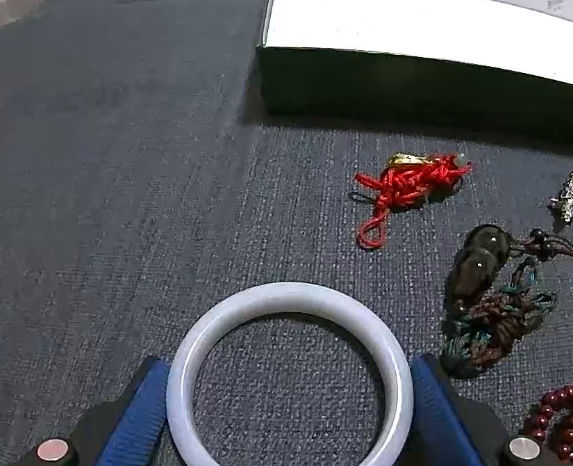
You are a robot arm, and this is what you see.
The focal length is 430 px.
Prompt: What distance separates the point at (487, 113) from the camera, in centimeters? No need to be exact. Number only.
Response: 18

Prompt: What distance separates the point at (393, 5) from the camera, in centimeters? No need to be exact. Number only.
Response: 28

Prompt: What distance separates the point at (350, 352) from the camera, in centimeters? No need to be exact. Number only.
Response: 13

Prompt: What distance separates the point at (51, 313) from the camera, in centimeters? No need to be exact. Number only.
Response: 13

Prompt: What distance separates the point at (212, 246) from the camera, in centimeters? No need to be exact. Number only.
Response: 15

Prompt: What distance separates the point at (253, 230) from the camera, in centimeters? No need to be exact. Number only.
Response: 15

